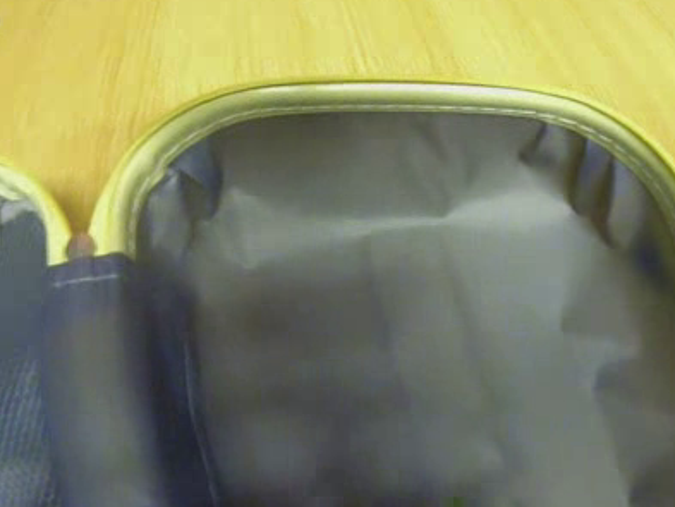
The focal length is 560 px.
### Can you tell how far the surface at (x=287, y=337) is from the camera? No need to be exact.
8 inches.

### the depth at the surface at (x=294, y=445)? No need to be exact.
7 inches.

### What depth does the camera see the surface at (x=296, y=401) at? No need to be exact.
8 inches.

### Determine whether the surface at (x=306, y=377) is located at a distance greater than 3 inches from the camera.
Yep.

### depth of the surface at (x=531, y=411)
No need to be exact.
8 inches.

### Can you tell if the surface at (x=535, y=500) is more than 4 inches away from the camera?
Yep.

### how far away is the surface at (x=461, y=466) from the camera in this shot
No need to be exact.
7 inches.

